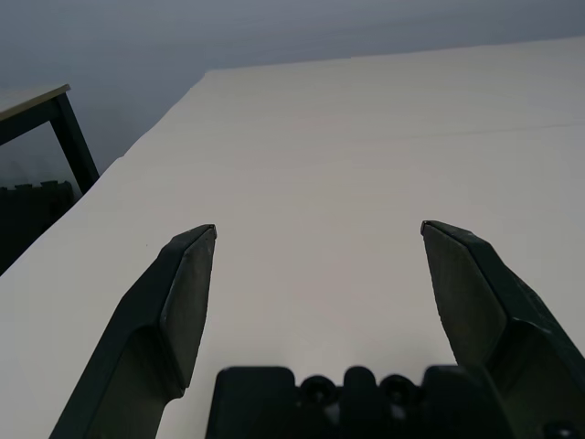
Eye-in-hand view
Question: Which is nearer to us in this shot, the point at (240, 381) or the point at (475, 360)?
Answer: The point at (240, 381).

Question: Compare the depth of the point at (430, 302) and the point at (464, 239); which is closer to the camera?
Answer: The point at (464, 239).

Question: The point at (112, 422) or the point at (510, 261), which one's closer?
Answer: The point at (112, 422).

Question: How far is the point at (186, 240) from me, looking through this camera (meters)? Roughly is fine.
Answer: Roughly 0.11 metres.

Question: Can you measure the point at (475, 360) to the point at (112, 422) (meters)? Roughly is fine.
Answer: Roughly 0.08 metres.

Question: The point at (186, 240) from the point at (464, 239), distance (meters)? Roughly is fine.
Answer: Roughly 0.08 metres.

